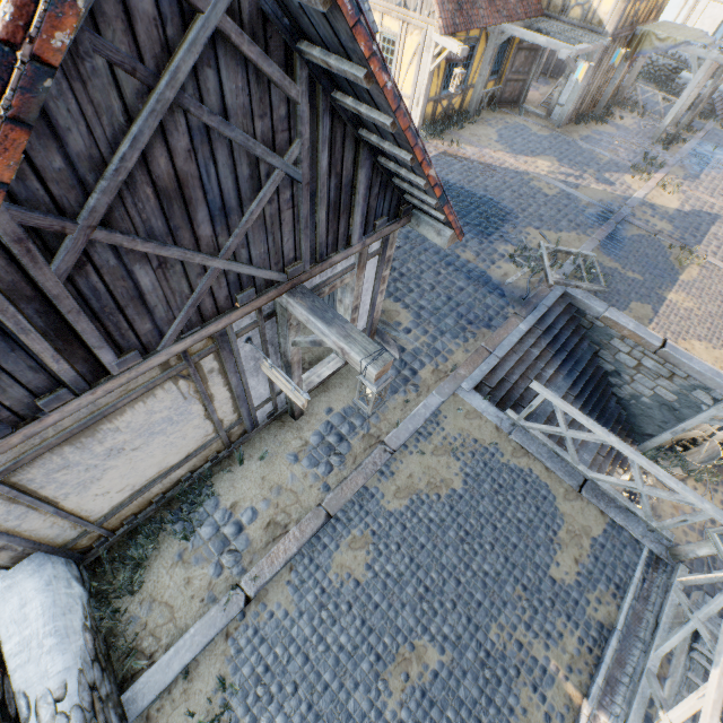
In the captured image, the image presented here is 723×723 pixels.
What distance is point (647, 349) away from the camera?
8516 mm

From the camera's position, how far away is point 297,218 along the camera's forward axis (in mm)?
3303

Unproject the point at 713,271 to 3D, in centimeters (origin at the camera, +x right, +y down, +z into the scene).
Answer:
(1003, -256, 1030)

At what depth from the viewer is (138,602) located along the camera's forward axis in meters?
4.53

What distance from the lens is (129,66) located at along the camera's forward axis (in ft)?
5.90

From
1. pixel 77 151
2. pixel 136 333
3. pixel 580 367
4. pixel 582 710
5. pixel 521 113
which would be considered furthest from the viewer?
pixel 521 113

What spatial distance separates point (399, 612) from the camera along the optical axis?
4766 mm

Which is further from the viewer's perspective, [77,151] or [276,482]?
[276,482]

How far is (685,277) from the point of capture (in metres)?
9.99

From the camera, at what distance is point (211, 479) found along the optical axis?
5.48 m

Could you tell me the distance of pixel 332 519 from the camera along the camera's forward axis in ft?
17.5

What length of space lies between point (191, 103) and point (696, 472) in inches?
536

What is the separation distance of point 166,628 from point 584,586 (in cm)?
563

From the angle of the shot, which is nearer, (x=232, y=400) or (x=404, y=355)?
(x=232, y=400)

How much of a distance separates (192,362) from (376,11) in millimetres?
14152

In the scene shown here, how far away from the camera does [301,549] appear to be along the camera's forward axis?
5070 millimetres

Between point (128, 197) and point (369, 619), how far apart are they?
206 inches

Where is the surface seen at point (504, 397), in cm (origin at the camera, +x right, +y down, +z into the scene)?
(301, 75, 761)

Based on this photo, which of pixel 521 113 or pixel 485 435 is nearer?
pixel 485 435

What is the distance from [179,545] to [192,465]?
3.41 ft

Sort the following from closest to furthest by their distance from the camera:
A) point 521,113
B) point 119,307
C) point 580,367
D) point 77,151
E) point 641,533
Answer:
point 77,151 < point 119,307 < point 641,533 < point 580,367 < point 521,113

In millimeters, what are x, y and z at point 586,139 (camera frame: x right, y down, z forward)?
(9279, -9139, 14883)

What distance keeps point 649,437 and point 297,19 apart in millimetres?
11913
